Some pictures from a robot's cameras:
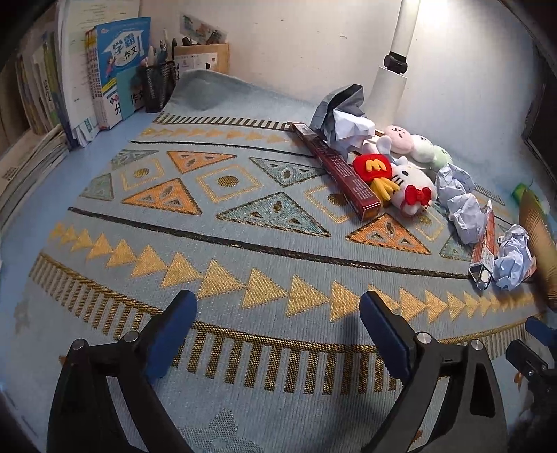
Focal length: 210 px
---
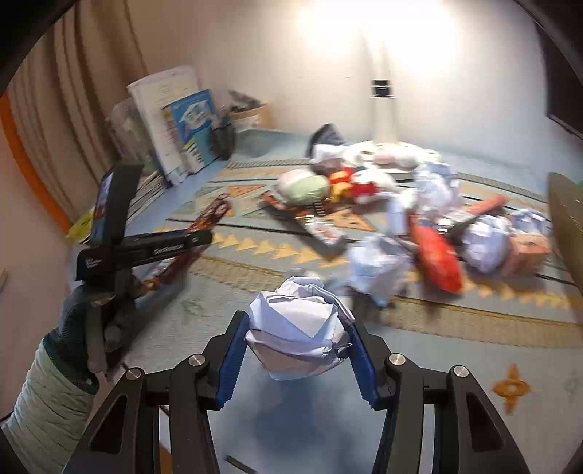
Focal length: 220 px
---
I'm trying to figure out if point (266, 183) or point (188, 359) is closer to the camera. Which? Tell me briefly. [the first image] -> Point (188, 359) is nearer.
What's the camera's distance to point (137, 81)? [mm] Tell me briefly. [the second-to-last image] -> Roughly 275 millimetres from the viewpoint.
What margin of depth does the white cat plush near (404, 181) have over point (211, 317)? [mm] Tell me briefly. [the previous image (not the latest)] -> Approximately 51 millimetres.
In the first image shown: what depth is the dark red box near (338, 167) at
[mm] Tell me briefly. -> 186 millimetres, roughly.
